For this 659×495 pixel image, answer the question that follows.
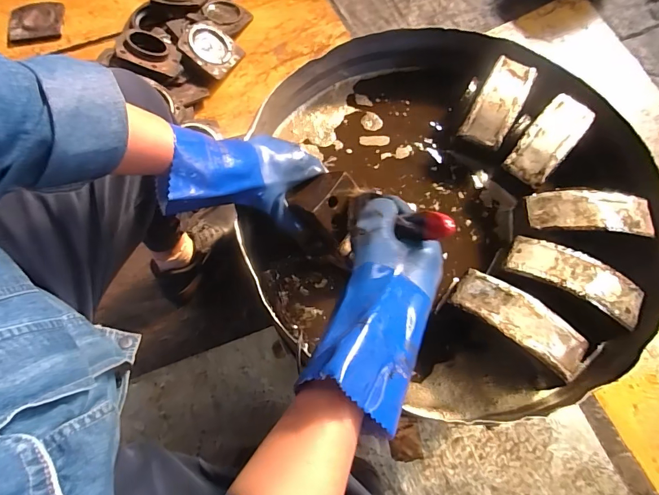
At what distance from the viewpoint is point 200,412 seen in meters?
0.788

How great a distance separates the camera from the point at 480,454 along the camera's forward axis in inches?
30.82

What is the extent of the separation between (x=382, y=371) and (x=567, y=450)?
0.724m

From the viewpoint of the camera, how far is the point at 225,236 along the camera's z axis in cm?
86.6

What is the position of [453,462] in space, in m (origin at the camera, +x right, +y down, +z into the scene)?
(0.240, 0.417, 0.774)

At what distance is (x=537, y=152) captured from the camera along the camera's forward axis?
0.585 metres

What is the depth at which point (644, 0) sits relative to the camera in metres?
1.377

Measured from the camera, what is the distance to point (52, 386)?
9.53 inches

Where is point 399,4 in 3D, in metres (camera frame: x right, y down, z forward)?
(0.241, -0.840, 1.342)

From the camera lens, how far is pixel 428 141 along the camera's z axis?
66.3cm

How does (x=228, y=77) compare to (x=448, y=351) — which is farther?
(x=228, y=77)

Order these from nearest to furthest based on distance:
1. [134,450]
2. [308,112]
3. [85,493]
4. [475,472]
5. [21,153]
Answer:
[85,493]
[21,153]
[134,450]
[308,112]
[475,472]

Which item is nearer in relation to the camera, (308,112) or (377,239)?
(377,239)

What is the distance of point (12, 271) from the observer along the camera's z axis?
0.286 metres

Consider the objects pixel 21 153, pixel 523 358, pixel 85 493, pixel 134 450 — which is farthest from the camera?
pixel 523 358

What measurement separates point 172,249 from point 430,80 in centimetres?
58.7

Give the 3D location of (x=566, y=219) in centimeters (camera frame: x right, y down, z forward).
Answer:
(32.1, -3.8, 54.6)

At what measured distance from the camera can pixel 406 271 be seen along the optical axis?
13.67 inches

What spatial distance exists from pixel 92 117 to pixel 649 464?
112.0 centimetres

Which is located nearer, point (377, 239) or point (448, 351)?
point (377, 239)

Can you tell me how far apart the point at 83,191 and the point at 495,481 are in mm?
868

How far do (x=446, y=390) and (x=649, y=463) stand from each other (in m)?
0.624

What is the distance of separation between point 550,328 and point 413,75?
0.493 metres
